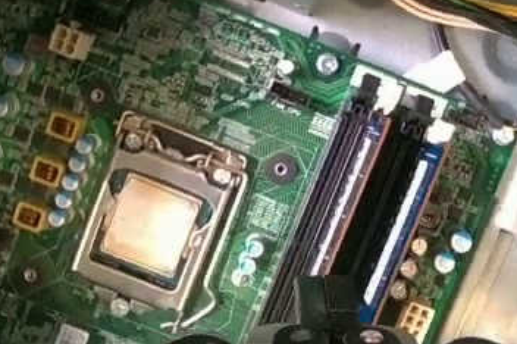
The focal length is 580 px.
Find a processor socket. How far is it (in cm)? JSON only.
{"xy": [171, 191], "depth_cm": 21.9}
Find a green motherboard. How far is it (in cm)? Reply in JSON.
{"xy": [96, 115], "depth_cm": 22.1}
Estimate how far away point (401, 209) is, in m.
0.201
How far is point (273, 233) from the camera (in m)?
0.224
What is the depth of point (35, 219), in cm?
22.0
